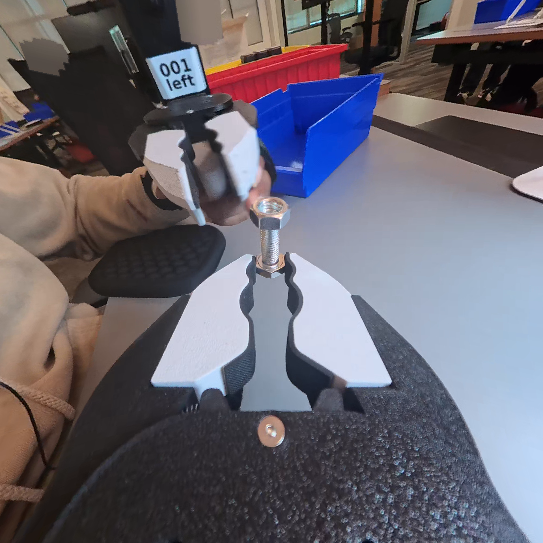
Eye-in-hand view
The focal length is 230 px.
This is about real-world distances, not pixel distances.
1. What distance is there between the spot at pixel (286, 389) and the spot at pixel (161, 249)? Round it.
Approx. 10 inches.
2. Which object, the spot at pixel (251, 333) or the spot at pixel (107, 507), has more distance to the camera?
The spot at pixel (251, 333).
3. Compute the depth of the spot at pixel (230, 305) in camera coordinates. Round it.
Approx. 4 inches.
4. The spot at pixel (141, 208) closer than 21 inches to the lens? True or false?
True.
